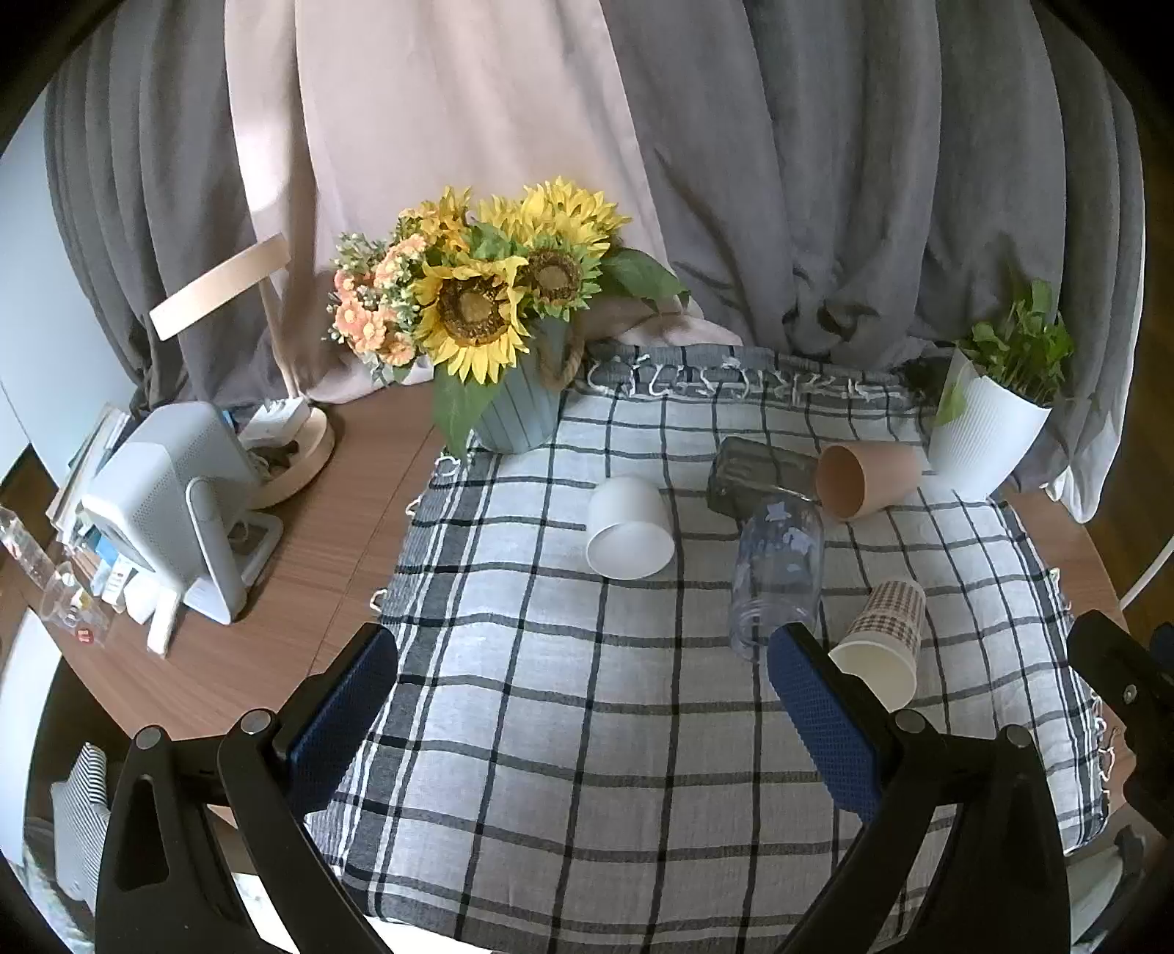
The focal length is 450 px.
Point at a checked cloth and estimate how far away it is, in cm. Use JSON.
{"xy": [572, 770], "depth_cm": 26.2}
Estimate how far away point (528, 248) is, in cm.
29.9
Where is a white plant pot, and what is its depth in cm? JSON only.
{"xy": [960, 459], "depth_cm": 38.1}
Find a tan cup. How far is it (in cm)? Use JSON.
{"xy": [862, 478], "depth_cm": 35.8}
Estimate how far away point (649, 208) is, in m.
0.470
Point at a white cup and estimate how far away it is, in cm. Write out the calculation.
Location: (629, 531)
Edges: (630, 476), (630, 579)
Size in the image = 579 - 476 = 103 px
True size: about 8.3 cm
Distance from the camera = focal length * true size / size in the image = 450 * 8.3 / 103 = 36.3 cm
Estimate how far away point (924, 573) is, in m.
0.338
